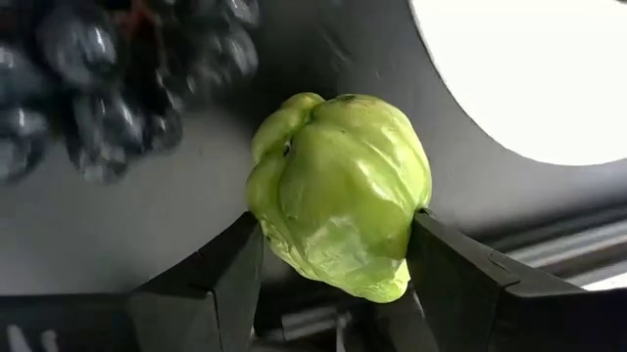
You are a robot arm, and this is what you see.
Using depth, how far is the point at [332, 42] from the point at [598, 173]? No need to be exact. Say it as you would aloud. twenty-one centimetres
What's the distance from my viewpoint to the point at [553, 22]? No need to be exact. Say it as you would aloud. fifteen centimetres
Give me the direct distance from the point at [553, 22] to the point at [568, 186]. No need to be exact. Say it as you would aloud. twelve centimetres
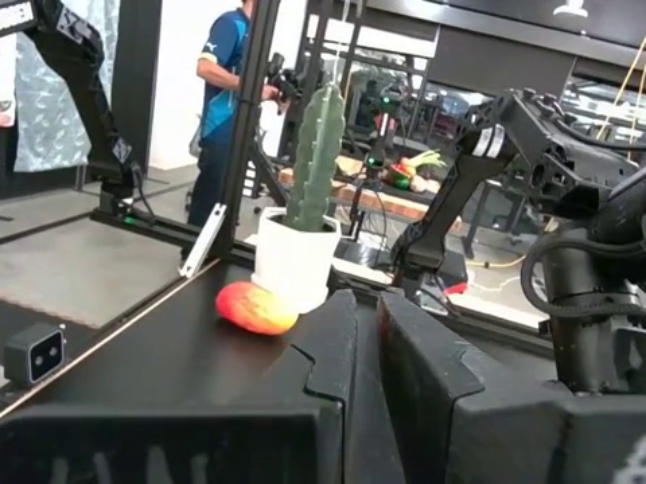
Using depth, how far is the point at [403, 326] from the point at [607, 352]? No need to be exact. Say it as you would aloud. twenty-five centimetres
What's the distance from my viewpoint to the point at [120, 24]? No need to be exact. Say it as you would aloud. three hundred twenty-five centimetres
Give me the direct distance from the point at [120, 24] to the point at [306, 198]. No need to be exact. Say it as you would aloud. three hundred thirty-six centimetres
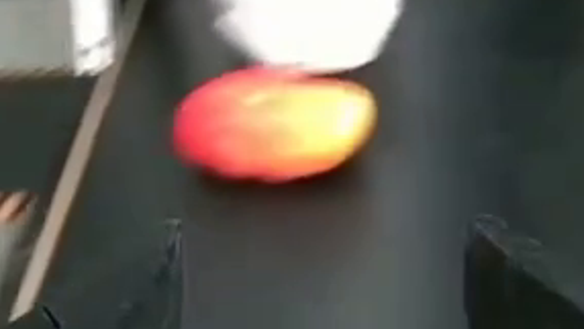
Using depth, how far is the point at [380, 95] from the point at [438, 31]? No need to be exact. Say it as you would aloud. seven centimetres
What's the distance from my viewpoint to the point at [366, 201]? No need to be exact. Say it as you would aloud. forty centimetres
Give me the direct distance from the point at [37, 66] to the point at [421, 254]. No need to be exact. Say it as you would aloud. thirty-three centimetres
